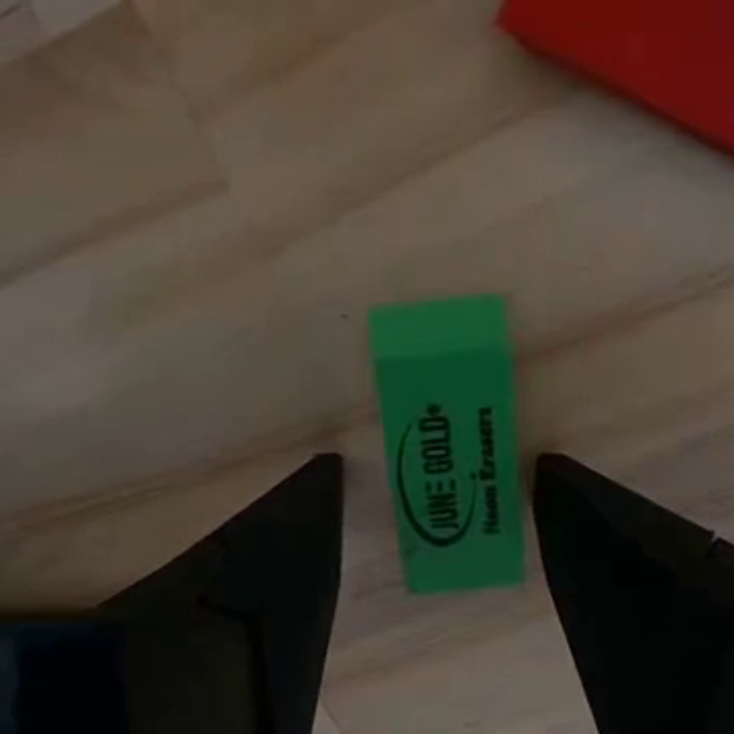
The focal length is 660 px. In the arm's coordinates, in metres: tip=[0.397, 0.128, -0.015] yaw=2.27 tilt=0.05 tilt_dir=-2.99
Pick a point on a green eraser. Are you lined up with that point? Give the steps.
Green eraser: pixel (447, 443)
Going straight down, the gripper lands at: (448, 488)
Offset right in the image ≈ -0.001 m
Offset up in the image ≈ 0.011 m
Image right, in the arm's axes = (cos(yaw), sin(yaw)) = (cos(2.27), sin(2.27)) = (-0.644, 0.765)
Image up, in the arm's axes = (-sin(yaw), cos(yaw)) = (-0.765, -0.644)
Move = offset right × image right + offset up × image up = -0.001 × (-0.644, 0.765) + 0.011 × (-0.765, -0.644) = (-0.008, -0.008) m
New position = tip + move = (0.397, 0.128) + (-0.008, -0.008) = (0.389, 0.120) m
Length of the move = √((-0.008)² + (-0.008)²) = 0.011 m
Lined up (within 0.02 m)? 0.011 < 0.02, so yes
